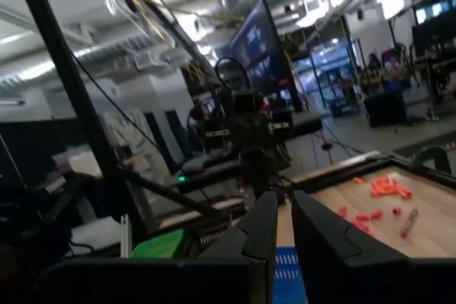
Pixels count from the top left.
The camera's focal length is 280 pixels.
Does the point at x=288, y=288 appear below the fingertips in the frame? Yes.
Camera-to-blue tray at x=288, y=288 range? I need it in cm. Roughly 41.0cm.
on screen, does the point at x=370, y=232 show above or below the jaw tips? Below.
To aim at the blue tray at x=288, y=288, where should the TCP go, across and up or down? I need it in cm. Right: 3.0cm; down: 27.7cm.
